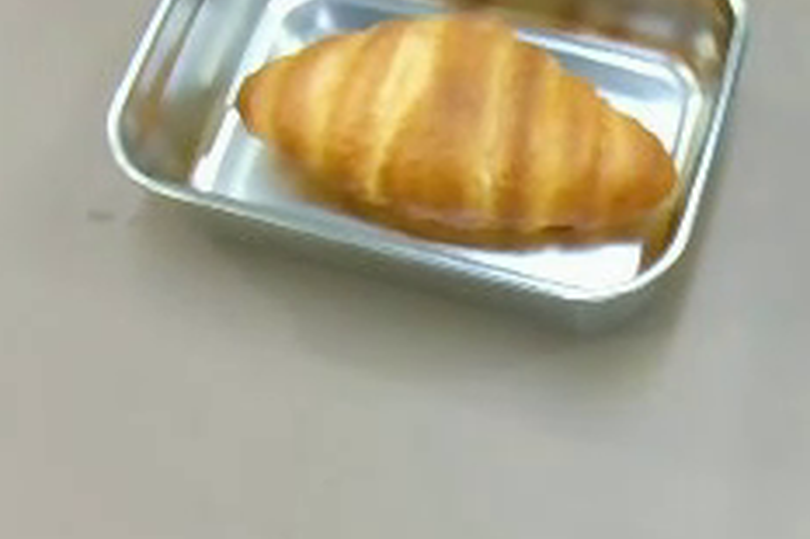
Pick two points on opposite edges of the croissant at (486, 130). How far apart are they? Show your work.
Actual size ~ 12.9 cm
Opposite edges: (255, 130), (644, 130)
Size in pixels = 644 - 255 = 389 px
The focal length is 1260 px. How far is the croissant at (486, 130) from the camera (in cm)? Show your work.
Depth = focal length * actual size / size in pixels = 1260 * 12.9 / 389 = 41.8 cm
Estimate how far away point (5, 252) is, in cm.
42.9
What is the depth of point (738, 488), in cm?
39.4
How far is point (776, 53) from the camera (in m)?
0.436
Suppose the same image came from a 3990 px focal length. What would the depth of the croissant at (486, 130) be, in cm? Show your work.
Depth = focal length * actual size / size in pixels = 3990 * 12.9 / 389 = 132.3 cm
